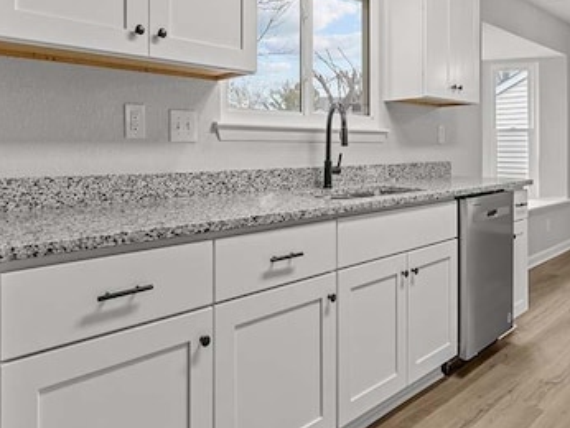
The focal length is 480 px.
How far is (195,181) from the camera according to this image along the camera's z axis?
6.70 ft

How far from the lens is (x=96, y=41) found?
4.87 ft

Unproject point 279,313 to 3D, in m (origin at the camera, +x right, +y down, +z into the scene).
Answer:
(-0.01, 0.31, 1.62)

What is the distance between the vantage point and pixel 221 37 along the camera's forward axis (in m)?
1.74

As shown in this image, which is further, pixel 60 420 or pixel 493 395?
pixel 493 395

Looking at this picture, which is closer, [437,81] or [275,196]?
[275,196]

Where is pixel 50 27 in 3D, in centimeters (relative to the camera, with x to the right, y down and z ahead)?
(-66, -54, 140)

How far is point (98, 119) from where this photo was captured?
1785 millimetres

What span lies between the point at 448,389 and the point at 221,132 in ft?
5.31

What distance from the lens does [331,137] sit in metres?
2.57

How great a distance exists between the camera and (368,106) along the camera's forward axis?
282 cm

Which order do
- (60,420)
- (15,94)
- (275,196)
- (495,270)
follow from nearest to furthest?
(60,420)
(15,94)
(275,196)
(495,270)

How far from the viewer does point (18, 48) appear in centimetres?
149

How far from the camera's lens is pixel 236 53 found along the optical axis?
5.84ft

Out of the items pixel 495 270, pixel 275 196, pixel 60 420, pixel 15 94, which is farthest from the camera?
pixel 495 270

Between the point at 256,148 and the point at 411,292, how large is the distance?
0.95m

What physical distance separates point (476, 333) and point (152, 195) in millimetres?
1782

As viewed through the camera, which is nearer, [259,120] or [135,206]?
[135,206]

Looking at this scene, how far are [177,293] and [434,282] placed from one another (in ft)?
4.39

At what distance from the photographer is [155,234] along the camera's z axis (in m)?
1.28

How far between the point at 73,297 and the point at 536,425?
1.89 m

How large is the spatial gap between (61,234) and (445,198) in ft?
5.41

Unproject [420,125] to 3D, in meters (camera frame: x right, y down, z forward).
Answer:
(0.92, -0.60, 3.11)
